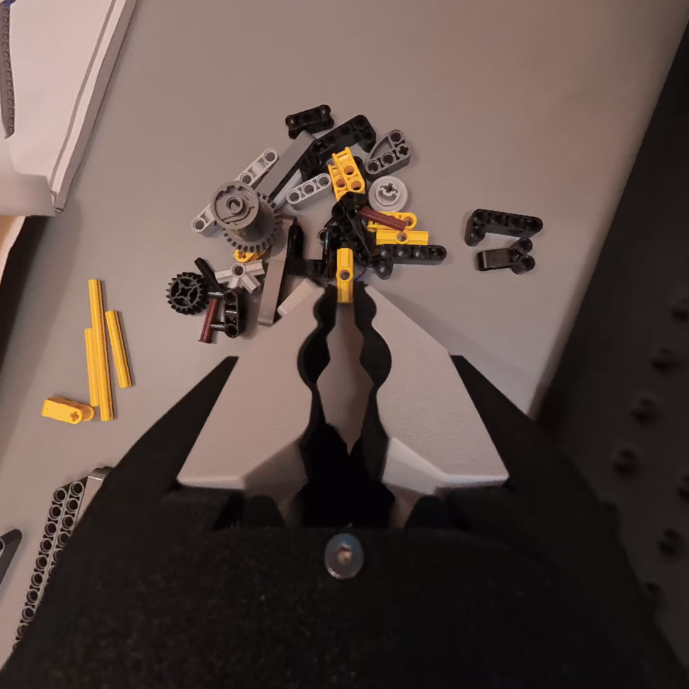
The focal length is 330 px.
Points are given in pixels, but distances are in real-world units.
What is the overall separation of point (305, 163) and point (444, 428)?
135 mm

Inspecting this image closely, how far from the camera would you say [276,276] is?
6.08 inches

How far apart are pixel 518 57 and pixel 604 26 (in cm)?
4.2

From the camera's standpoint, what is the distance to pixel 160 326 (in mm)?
168

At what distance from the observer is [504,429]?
75 mm

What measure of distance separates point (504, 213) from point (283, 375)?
0.124 m

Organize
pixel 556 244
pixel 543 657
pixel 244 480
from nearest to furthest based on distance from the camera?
pixel 543 657 < pixel 244 480 < pixel 556 244

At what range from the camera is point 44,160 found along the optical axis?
169 millimetres

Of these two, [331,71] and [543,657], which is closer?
[543,657]

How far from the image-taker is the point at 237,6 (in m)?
0.164

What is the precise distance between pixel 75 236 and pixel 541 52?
0.828 ft

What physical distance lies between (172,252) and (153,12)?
0.132 metres

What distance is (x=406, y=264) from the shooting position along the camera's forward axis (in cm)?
15.6

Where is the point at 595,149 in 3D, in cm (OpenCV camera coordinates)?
(11.8, -9.2, 14.7)

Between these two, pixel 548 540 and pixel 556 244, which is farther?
pixel 556 244

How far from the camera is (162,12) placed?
168mm

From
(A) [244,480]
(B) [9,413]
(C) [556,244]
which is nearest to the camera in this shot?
(A) [244,480]

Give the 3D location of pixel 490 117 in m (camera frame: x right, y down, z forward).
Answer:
(0.071, -0.110, 0.152)

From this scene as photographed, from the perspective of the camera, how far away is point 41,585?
0.541 feet

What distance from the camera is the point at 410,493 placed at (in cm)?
7.2

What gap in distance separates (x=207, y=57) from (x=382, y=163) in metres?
0.113

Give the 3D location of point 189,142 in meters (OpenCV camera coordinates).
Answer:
(-0.080, -0.106, 0.167)
